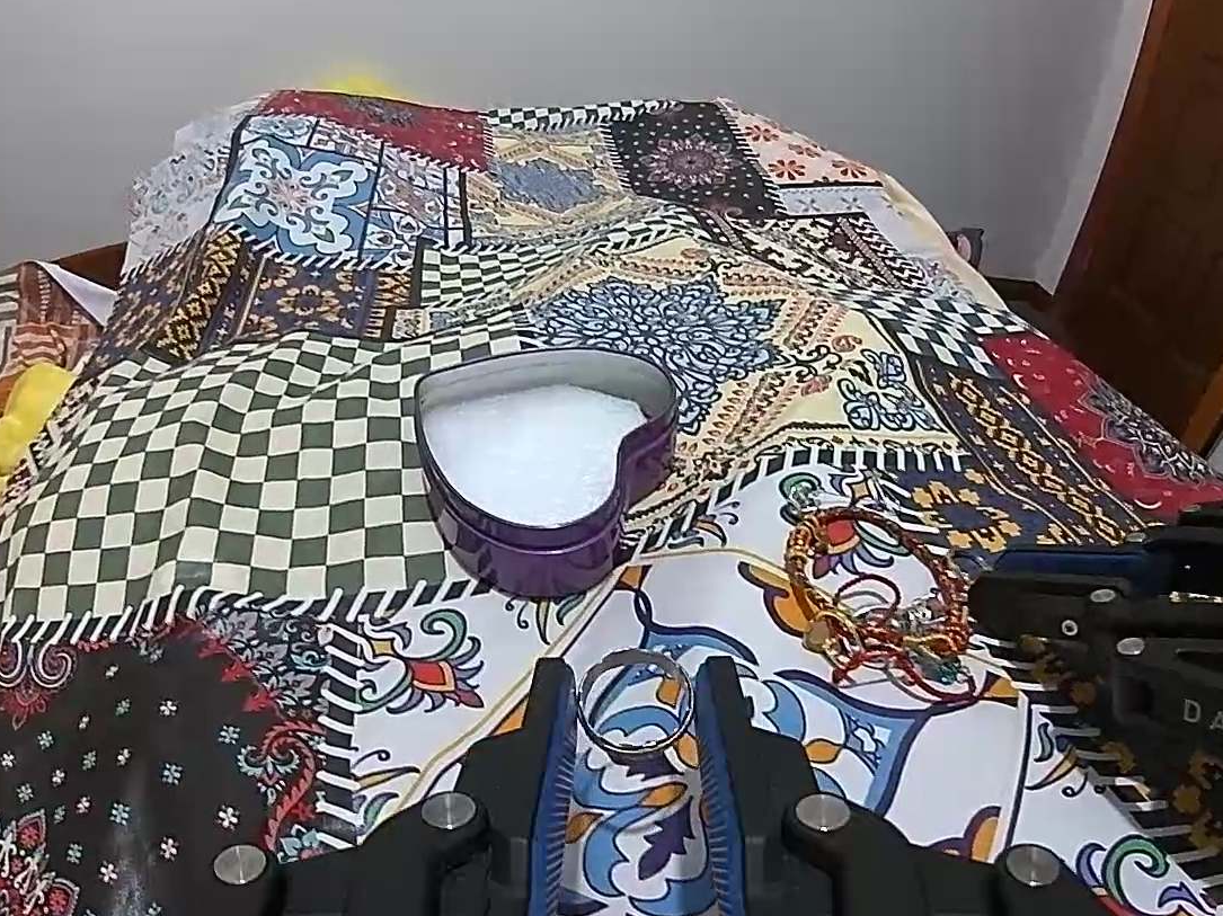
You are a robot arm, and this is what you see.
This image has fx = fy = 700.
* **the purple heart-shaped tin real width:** 87 mm
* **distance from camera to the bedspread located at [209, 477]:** 240 mm
